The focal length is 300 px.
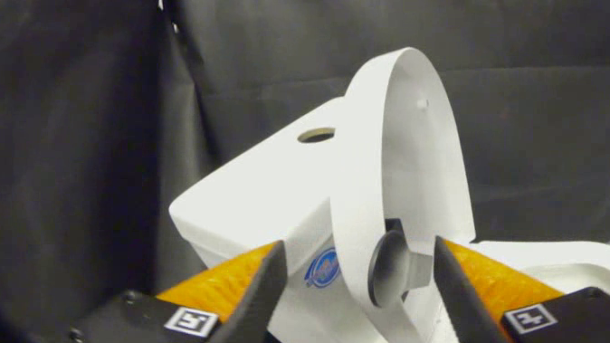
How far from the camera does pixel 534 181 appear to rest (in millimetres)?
579

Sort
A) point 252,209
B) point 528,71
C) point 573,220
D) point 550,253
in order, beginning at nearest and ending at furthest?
point 252,209 < point 550,253 < point 528,71 < point 573,220

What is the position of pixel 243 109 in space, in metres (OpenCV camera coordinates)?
(-0.132, -0.143, 0.604)

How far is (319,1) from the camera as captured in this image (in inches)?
18.93

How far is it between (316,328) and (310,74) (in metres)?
0.501

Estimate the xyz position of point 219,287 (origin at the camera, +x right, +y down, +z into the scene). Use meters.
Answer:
(-0.037, 0.055, 0.110)

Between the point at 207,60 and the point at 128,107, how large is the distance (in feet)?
0.698

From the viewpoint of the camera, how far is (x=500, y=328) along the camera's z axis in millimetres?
65

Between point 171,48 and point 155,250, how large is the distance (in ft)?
1.434

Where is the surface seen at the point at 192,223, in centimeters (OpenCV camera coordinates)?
(-8.4, 4.5, 20.6)

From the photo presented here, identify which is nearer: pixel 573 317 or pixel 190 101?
pixel 573 317

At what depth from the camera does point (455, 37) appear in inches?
18.33

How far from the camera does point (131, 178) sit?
43.3 centimetres

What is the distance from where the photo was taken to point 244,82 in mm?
578

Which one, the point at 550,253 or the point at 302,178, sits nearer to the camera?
the point at 302,178

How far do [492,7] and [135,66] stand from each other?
0.696m

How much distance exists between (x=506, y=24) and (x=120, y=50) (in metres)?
0.734

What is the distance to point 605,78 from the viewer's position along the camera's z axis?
0.400m

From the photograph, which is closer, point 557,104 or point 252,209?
point 252,209

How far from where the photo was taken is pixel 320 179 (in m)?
0.224

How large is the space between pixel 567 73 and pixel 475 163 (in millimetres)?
338

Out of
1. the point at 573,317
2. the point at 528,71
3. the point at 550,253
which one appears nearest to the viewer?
the point at 573,317

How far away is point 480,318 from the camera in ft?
0.242
